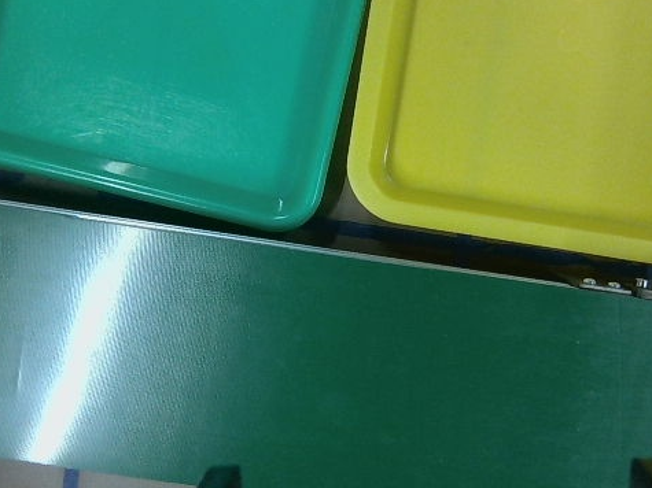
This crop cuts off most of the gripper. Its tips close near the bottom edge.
The axial distance from the jaws to the green tray at pixel <159, 61> is 27.9 centimeters.
To bring the jaws onto the green tray at pixel <159, 61> vertically in the wrist view, the gripper should travel 15.1 centimeters up.
Laterally, the green tray at pixel <159, 61> lies away from the gripper tips by 16.1 centimeters left.
